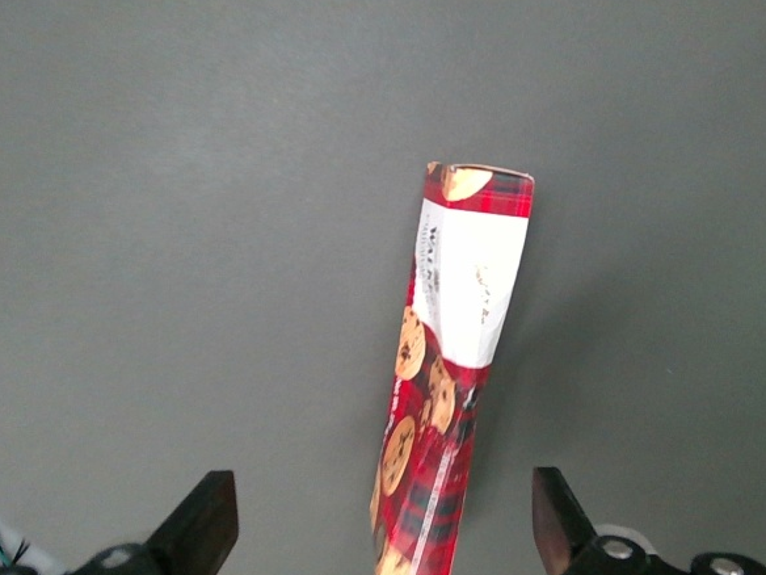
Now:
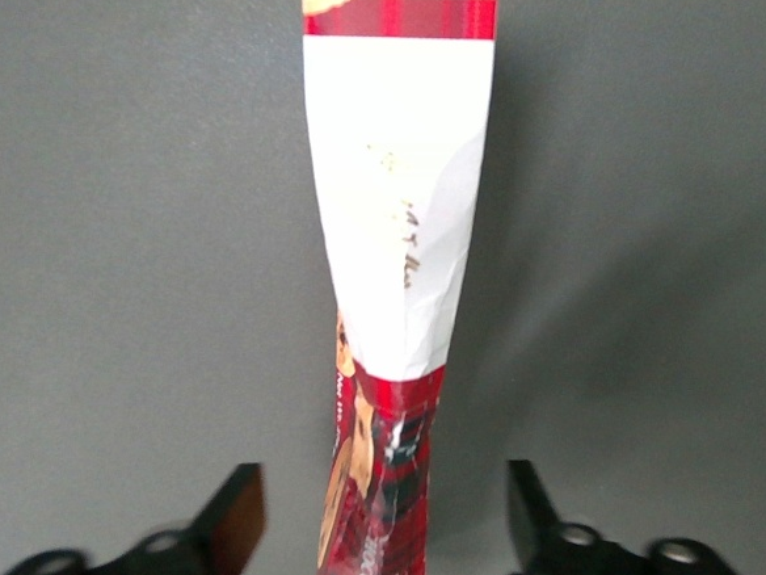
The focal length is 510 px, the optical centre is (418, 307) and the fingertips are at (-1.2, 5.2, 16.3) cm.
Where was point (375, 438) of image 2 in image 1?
[456, 398]
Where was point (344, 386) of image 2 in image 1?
[402, 386]
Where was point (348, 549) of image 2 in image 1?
[428, 464]
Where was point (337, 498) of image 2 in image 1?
[408, 446]
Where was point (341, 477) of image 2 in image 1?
[409, 434]
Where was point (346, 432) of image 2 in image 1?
[405, 412]
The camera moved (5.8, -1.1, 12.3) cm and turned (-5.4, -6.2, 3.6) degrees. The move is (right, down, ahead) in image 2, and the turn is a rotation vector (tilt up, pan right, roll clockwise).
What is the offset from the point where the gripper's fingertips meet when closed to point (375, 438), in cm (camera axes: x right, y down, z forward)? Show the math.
In image 1: (456, 398)
Lens distortion: small
Without the rotation = (456, 398) rotated by (5.4, 6.2, -3.6) degrees = (516, 346)
Parallax in x = 516 - 375 = 141 px
Pixels from centre = 516 - 418 = 98 px
Depth = (focal length · move right - pixels from centre · move ahead) / parallax = (510 · 5.8 - 98 · 12.3) / 141 = (2958 - 1205.4) / 141 = 1752.6 / 141 = 12.4 cm
Right of the camera = (x - centre x) · depth / focal length = (375 - 418) · 12.4 / 510 = -1.0 cm
Down from the camera = (y - centre y) · depth / focal length = (438 - 307) · 12.4 / 510 = 3.2 cm
From the fingertips = (right, down, depth) - fingertips = (-1.0, 3.2, 12.4) - (-1.2, 5.2, 16.3) = (0.2, -2.0, -3.9) cm
Would closing now pinch that exact spot? no
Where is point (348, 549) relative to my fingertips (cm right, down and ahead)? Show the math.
In image 1: (428, 464)
Lens distortion: small
Without the rotation = (428, 464) rotated by (5.4, 6.2, -3.6) degrees = (491, 411)
Parallax in x = 491 - 348 = 143 px
Pixels from centre = 491 - 418 = 73 px
Depth = (focal length · move right - pixels from centre · move ahead) / parallax = (510 · 5.8 - 73 · 12.3) / 143 = (2958 - 897.9) / 143 = 2060.1 / 143 = 14.4 cm
Right of the camera = (x - centre x) · depth / focal length = (348 - 418) · 14.4 / 510 = -2.0 cm
Down from the camera = (y - centre y) · depth / focal length = (549 - 307) · 14.4 / 510 = 6.8 cm
From the fingertips = (right, down, depth) - fingertips = (-2.0, 6.8, 14.4) - (-1.2, 5.2, 16.3) = (-0.8, 1.6, -1.9) cm
Would closing now pinch that exact spot? maybe
